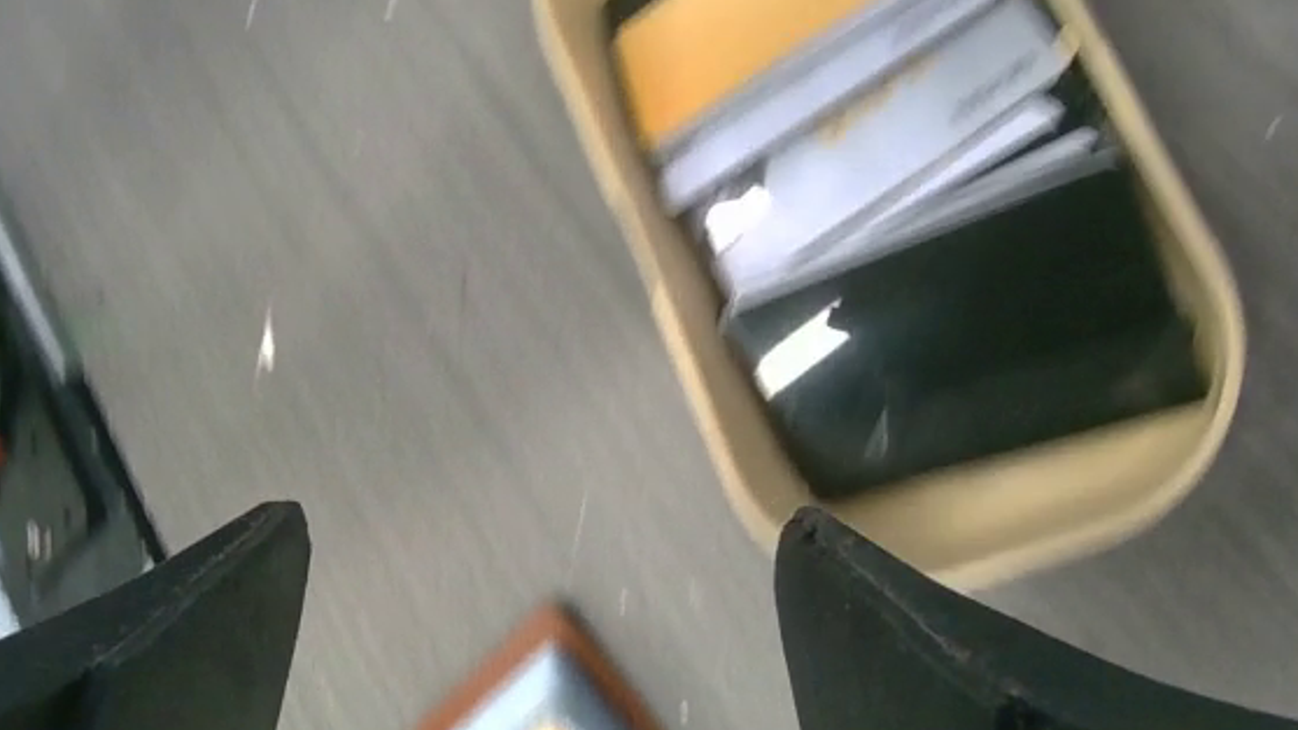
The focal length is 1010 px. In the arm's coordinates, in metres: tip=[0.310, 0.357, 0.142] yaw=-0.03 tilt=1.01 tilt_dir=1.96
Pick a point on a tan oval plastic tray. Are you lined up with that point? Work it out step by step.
Tan oval plastic tray: at (1007, 514)
Going straight down, the gripper lands at: (753, 487)
Gap right in the picture ≈ 0.049 m
Gap up in the picture ≈ -0.005 m
Picture right, in the arm's axes = (cos(yaw), sin(yaw)) = (cos(-0.03), sin(-0.03)) = (1.000, -0.030)
Picture up, in the arm's axes = (-sin(yaw), cos(yaw)) = (0.030, 1.000)
Move = gap right × picture right + gap up × picture up = 0.049 × (1.000, -0.030) + (-0.005) × (0.030, 1.000) = (0.049, -0.006) m
Target = tip + move = (0.310, 0.357) + (0.049, -0.006) = (0.359, 0.351) m
Length of the move = √(0.049² + (-0.006)²) = 0.049 m
Lined up (within 0.02 m)? 0.049 ≥ 0.02, so no
